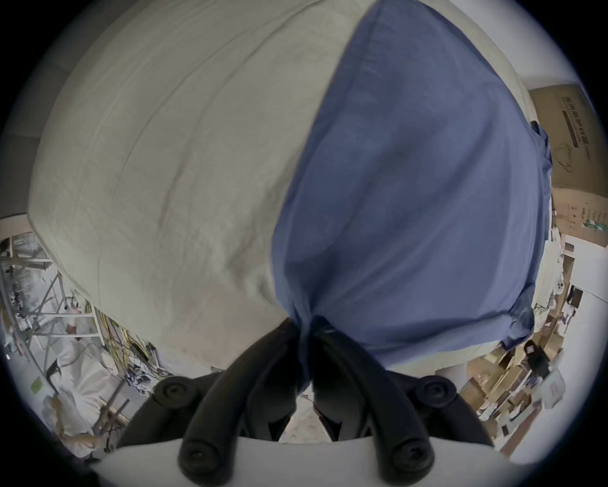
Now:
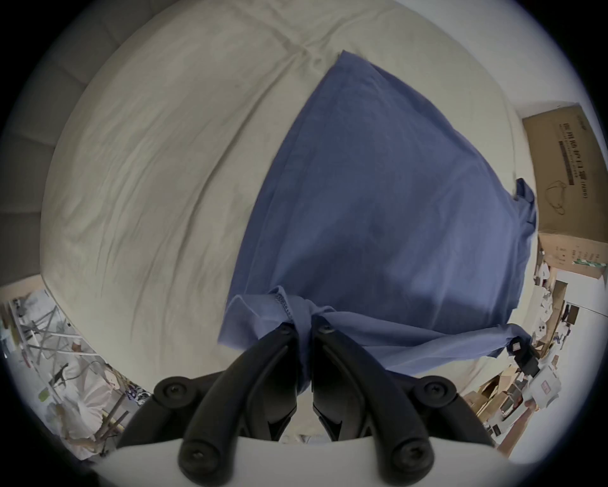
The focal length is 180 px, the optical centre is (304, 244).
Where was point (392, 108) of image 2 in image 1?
[435, 26]
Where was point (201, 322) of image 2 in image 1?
[292, 99]
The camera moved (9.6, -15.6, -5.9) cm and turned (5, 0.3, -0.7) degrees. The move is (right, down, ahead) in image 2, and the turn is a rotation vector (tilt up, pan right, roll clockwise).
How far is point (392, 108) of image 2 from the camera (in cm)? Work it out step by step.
In image 1: (435, 26)
Lens distortion: too large to triangulate
Depth by eye ≈ 15.3 cm
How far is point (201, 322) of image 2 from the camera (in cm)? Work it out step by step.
In image 1: (292, 99)
Lens distortion: too large to triangulate
Depth by eye ≈ 15.0 cm
